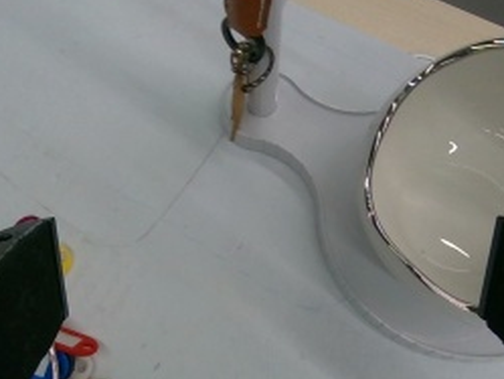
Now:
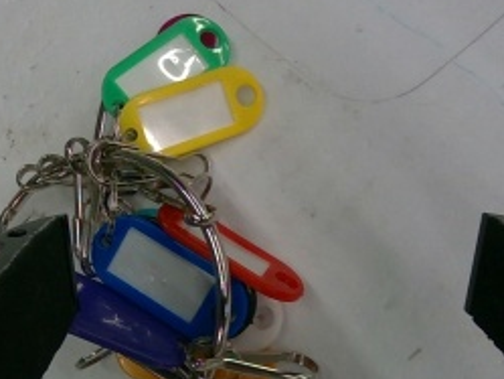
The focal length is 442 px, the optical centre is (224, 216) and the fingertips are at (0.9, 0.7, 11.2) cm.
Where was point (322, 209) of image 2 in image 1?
[106, 305]
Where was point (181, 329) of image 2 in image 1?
out of view
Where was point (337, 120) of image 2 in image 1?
[109, 259]
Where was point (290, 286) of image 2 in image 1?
[90, 347]
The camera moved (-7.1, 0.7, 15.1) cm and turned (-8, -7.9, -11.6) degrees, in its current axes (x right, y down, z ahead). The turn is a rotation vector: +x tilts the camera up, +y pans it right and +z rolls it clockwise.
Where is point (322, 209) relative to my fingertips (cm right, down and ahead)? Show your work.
Same point in image 1: (106, 305)
Lens distortion: small
With the camera's turn undone = (106, 305) rotated by (8, 7.9, 11.6) degrees = (162, 223)
Disparity in x = 162 - 322 = -160 px
Pixels from centre = 162 - 224 = -62 px
Depth = (focal length * move right - pixels from centre * move ahead) / disparity = (442 * (-7.1) - (-62) * 15.1) / (-160) = (-3138.2 - (-936.2)) / (-160) = -2202 / (-160) = 13.8 cm
Right of the camera = (x - centre x) * depth / focal length = (322 - 224) * 13.8 / 442 = 3.1 cm
Down from the camera = (y - centre y) * depth / focal length = (209 - 216) * 13.8 / 442 = -0.2 cm
From the fingertips = (right, down, depth) - fingertips = (3.1, -0.2, 13.8) - (0.9, 0.7, 11.2) = (2.2, -0.9, 2.6) cm
If I closed now, would that point be between the fingertips? no
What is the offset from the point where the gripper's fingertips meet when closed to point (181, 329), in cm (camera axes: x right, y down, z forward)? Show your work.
Same point in image 1: out of view, so can't triangulate
Depth: about 11.9 cm
Right of the camera = (x - centre x) * depth / focal length = (181 - 224) * 11.9 / 442 = -1.2 cm
Down from the camera = (y - centre y) * depth / focal length = (329 - 216) * 11.9 / 442 = 3.0 cm
From the fingertips = (right, down, depth) - fingertips = (-1.2, 3.0, 11.9) - (0.9, 0.7, 11.2) = (-2.1, 2.3, 0.7) cm
If I closed now, would that point be between the fingertips? no
